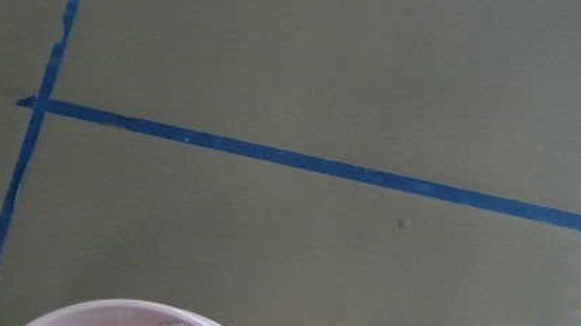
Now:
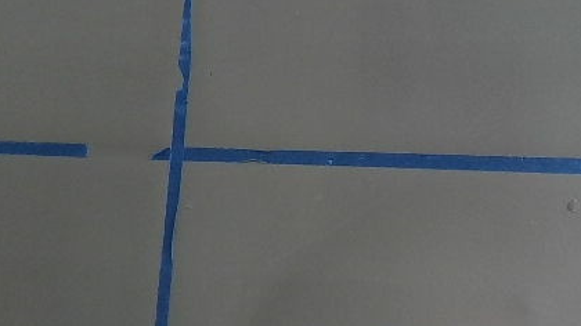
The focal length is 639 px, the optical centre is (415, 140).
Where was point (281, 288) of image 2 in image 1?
[114, 252]
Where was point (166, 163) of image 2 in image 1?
[29, 111]
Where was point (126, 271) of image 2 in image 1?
out of view
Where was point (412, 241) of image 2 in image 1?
[248, 229]
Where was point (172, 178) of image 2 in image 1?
[31, 127]
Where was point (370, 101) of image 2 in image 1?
[237, 89]
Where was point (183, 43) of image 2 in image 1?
out of view
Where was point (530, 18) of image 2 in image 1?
[401, 40]
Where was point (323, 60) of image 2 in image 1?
[201, 41]
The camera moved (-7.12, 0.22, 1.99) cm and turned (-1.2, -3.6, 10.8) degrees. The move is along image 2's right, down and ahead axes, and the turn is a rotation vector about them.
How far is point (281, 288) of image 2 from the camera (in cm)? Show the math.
In image 1: (114, 252)
Lens distortion: small
Corrected for the turn = (114, 252) rotated by (1.2, 3.6, -10.8) degrees = (187, 285)
Disparity in x = 187 − 281 = -94 px
Pixels from centre = 187 − 415 = -228 px
Depth = (focal length × move right − pixels from centre × move ahead) / disparity = (639 × (-7.12) − (-228) × 1.99) / (-94) = (-4549.68 − (-453.72)) / (-94) = -4095.96 / (-94) = 43.6 cm
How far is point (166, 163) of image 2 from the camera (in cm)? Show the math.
In image 1: (29, 111)
Lens distortion: small
Corrected for the turn = (29, 111) rotated by (1.2, 3.6, -10.8) degrees = (82, 166)
Disparity in x = 82 − 166 = -84 px
Pixels from centre = 82 − 415 = -333 px
Depth = (focal length × move right − pixels from centre × move ahead) / disparity = (639 × (-7.12) − (-333) × 1.99) / (-84) = (-4549.68 − (-662.67)) / (-84) = -3887.01 / (-84) = 46.3 cm
